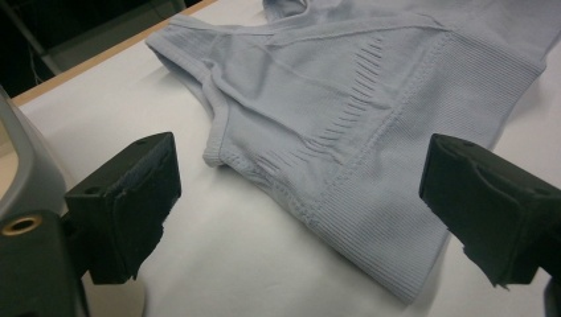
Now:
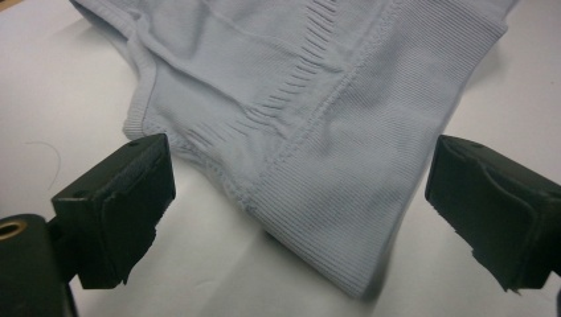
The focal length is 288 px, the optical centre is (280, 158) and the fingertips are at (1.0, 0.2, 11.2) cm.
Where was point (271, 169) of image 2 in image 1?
[331, 190]
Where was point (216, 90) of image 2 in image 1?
[279, 124]
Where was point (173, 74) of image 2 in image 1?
[243, 111]
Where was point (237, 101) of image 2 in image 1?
[298, 133]
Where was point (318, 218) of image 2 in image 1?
[373, 232]
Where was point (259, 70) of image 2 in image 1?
[316, 108]
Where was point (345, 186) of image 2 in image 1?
[395, 206]
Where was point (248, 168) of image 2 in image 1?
[310, 188]
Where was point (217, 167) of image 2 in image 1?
[284, 187]
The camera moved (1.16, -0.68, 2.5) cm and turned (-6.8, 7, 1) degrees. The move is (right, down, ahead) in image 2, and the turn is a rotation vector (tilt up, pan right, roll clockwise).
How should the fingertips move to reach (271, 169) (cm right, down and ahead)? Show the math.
Same point in image 1: (331, 190)
Lens distortion: small
Without the rotation = (331, 190) rotated by (6.8, -7, -1) degrees = (295, 155)
Shift in x = 295 - 271 = 24 px
Pixels from centre = 295 - 280 = 15 px
Depth = (focal length × move right - pixels from centre × move ahead) / shift = (288 × 1.16 - 15 × 2.5) / 24 = (334.08 - 37.5) / 24 = 296.58 / 24 = 12.4 cm
Right of the camera = (x - centre x) × depth / focal length = (271 - 280) × 12.4 / 288 = -0.4 cm
Down from the camera = (y - centre y) × depth / focal length = (169 - 158) × 12.4 / 288 = 0.5 cm
Offset = (right, down, depth) - fingertips = (-0.4, 0.5, 12.4) - (1.0, 0.2, 11.2) = (-1.4, 0.3, 1.2) cm
Would closing now pinch that exact spot? maybe
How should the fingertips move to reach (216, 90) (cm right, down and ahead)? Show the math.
Same point in image 1: (279, 124)
Lens distortion: small
Without the rotation = (279, 124) rotated by (6.8, -7, -1) degrees = (242, 89)
Shift in x = 242 - 216 = 26 px
Pixels from centre = 242 - 280 = -38 px
Depth = (focal length × move right - pixels from centre × move ahead) / shift = (288 × 1.16 - (-38) × 2.5) / 26 = (334.08 - (-95)) / 26 = 429.08 / 26 = 16.5 cm
Right of the camera = (x - centre x) × depth / focal length = (216 - 280) × 16.5 / 288 = -3.7 cm
Down from the camera = (y - centre y) × depth / focal length = (90 - 158) × 16.5 / 288 = -3.9 cm
Offset = (right, down, depth) - fingertips = (-3.7, -3.9, 16.5) - (1.0, 0.2, 11.2) = (-4.7, -4.1, 5.3) cm
Would closing now pinch that exact spot? no
